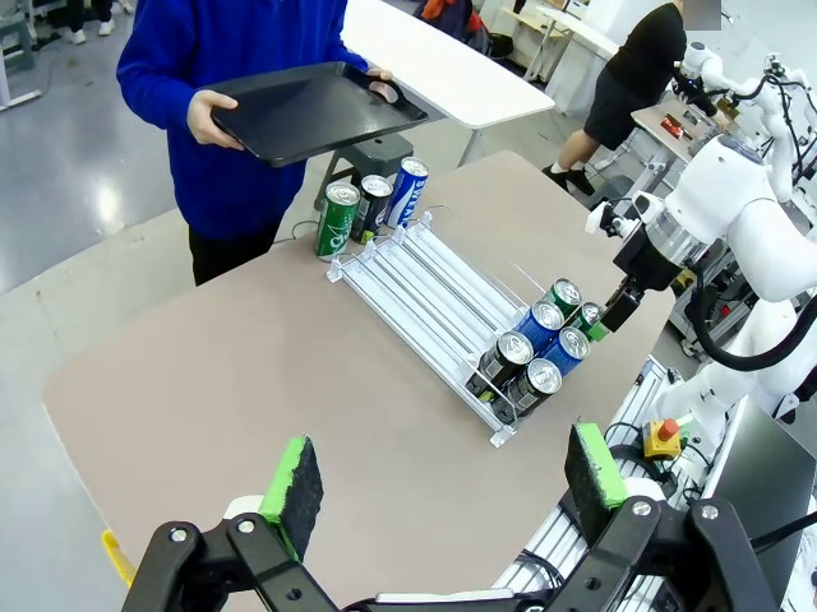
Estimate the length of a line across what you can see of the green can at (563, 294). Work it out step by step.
Actual span: about 5.0 cm
Endpoints: (553, 285), (577, 308)
Span in the image = sqrt((577 - 553)^2 + (308 - 285)^2) = 33 px
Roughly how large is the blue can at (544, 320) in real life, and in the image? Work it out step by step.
Actual span: about 6.2 cm
Endpoints: (527, 338), (557, 308)
Span in the image = sqrt((557 - 527)^2 + (338 - 308)^2) = 42 px
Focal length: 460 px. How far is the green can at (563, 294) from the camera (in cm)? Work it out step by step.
Depth = focal length * actual span / span in the image = 460 * 5.0 / 33 = 69.7 cm
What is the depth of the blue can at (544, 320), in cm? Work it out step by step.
Depth = focal length * actual span / span in the image = 460 * 6.2 / 42 = 67.9 cm
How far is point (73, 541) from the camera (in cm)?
101.3
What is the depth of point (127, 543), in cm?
42.4
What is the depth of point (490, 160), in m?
1.11
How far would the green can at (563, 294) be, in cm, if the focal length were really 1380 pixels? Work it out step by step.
Depth = focal length * actual span / span in the image = 1380 * 5.0 / 33 = 209.1 cm
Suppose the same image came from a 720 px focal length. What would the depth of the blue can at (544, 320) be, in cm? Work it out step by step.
Depth = focal length * actual span / span in the image = 720 * 6.2 / 42 = 106.3 cm
